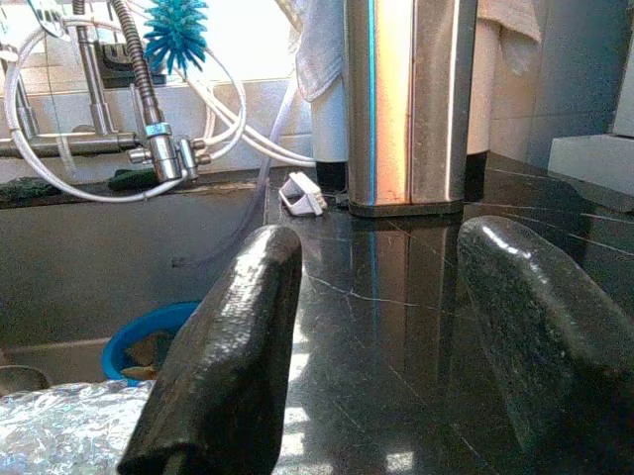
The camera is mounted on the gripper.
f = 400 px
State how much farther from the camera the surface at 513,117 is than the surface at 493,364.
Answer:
Roughly 50.3 cm
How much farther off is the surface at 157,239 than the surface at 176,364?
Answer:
Roughly 47.8 cm
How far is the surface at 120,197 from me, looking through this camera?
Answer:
Roughly 49.3 cm
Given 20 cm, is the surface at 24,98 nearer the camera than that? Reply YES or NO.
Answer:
NO
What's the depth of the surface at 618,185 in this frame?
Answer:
Roughly 43.6 cm
